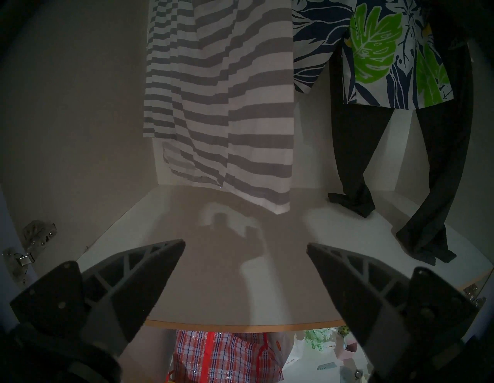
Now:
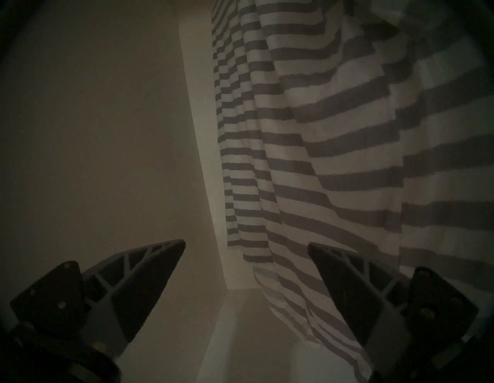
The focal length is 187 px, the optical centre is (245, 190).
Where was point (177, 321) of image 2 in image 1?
[101, 169]
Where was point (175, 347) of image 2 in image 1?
[95, 185]
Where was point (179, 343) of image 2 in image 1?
[100, 186]
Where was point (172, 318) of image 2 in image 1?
[98, 163]
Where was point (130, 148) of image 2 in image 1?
[92, 34]
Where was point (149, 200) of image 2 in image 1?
[95, 71]
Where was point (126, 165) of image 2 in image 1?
[87, 42]
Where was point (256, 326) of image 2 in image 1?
[171, 202]
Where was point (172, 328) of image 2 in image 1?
[96, 169]
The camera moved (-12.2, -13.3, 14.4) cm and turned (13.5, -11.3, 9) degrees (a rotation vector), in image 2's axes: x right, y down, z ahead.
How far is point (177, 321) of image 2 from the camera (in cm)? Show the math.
In image 1: (101, 169)
Lens distortion: too large to triangulate
Depth ≈ 29.7 cm
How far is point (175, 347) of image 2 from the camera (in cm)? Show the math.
In image 1: (95, 185)
Lens distortion: too large to triangulate
Depth ≈ 27.0 cm
